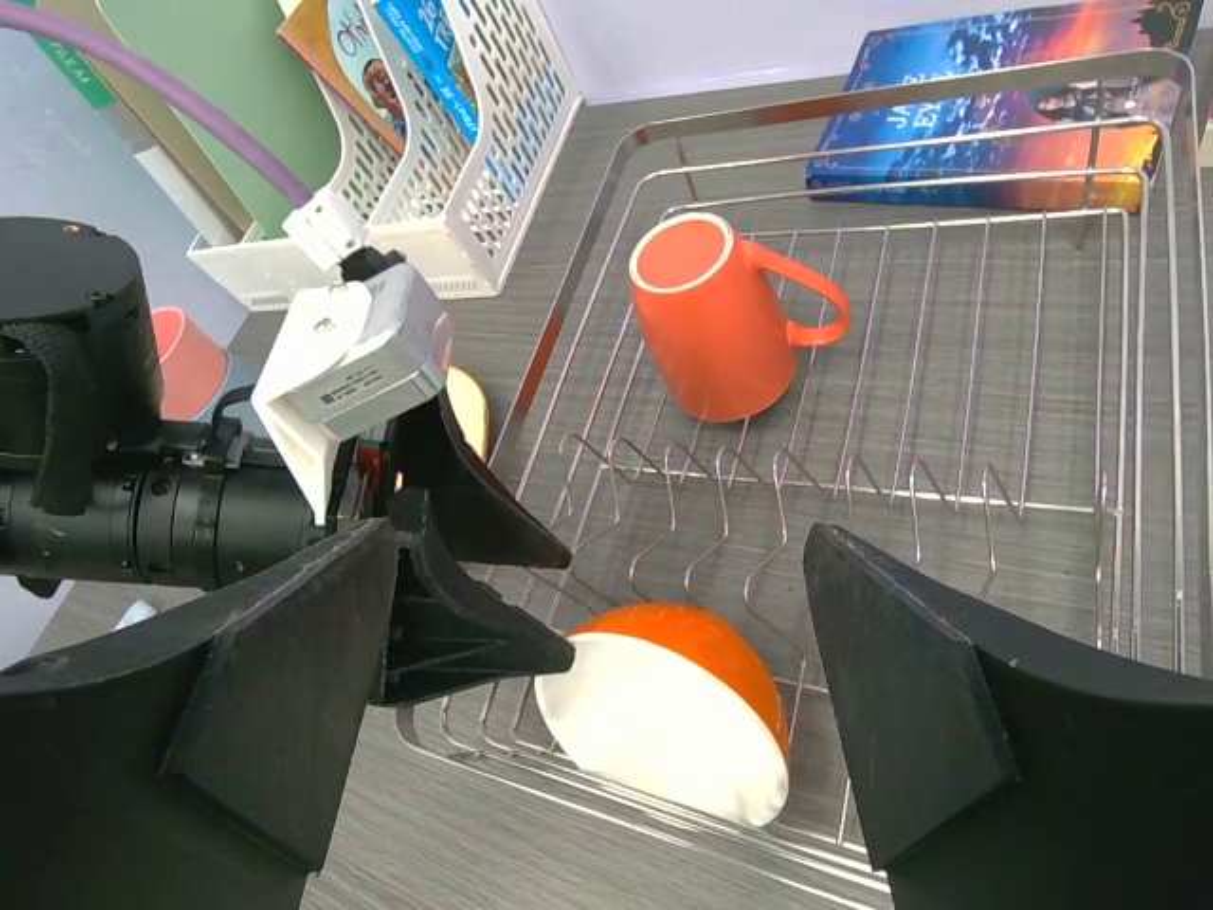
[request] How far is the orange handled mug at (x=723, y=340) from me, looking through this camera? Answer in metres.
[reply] That's 0.383 m.
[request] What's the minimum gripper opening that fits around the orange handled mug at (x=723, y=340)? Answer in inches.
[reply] Best guess: 4.5 in.
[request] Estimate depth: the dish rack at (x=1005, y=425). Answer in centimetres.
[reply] Around 40.6 cm.
